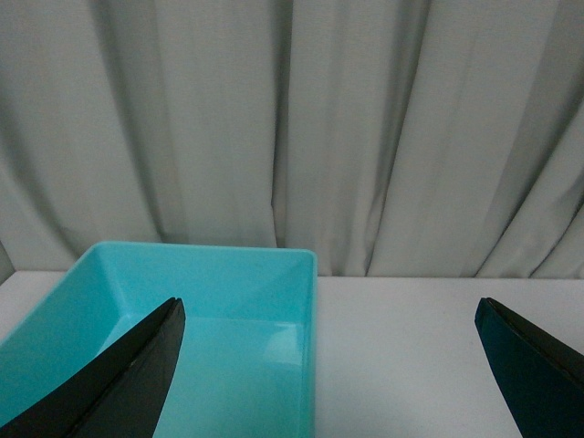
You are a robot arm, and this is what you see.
| far object the spot at pixel (558,383) vs the spot at pixel (297,193) | The spot at pixel (297,193). |
| Euclidean the spot at pixel (183,228)–the spot at pixel (297,193) | 156 mm. |
| distance from camera to the spot at pixel (183,228) | 463 mm. |
